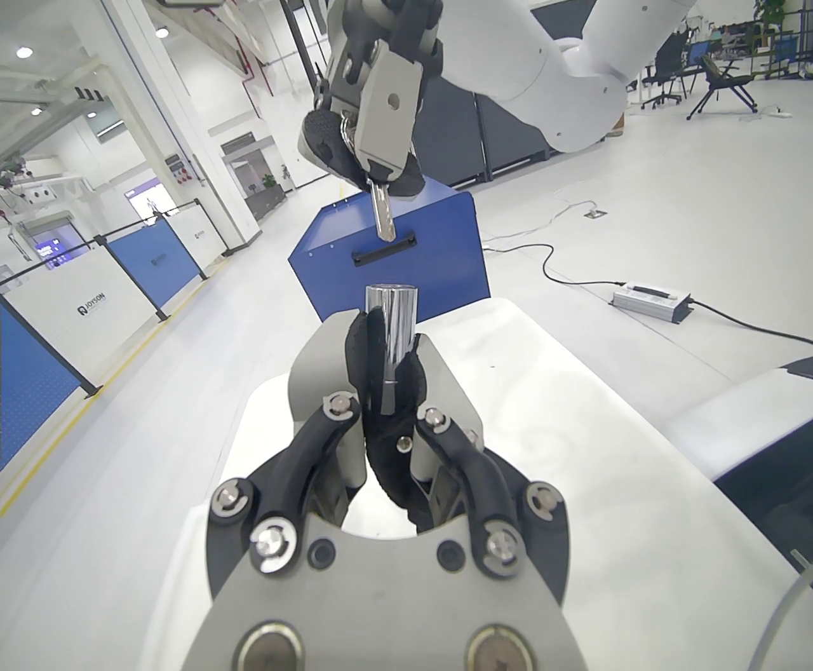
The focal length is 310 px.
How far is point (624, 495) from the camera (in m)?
0.287
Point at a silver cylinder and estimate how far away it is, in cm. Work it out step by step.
Position in the image: (396, 301)
Edge pixels: (391, 284), (391, 413)
Apparent size = 413 − 284 = 129 px
Real size ≈ 4.8 cm
Depth = focal length × real size / apparent size = 310 × 4.8 / 129 = 11.5 cm
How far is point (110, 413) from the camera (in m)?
2.301
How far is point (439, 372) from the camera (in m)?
0.106
